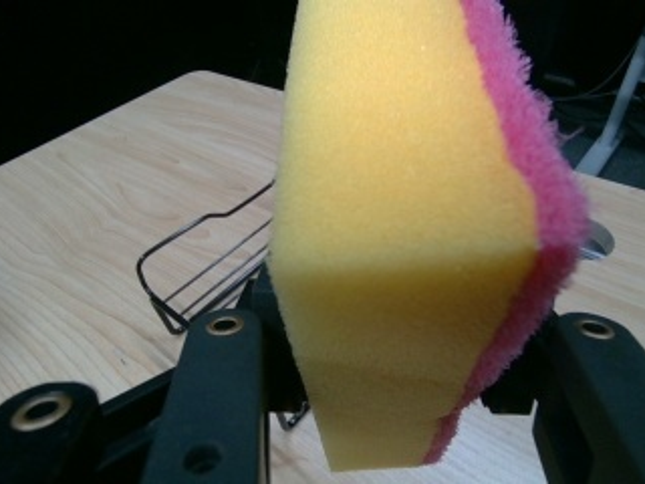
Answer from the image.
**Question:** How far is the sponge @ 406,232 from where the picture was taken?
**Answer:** ~3.4 cm.

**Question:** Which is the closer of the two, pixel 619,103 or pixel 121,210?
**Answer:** Pixel 121,210.

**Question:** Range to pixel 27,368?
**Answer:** ~30.3 cm.

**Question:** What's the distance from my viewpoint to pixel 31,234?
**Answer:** ~40.5 cm.

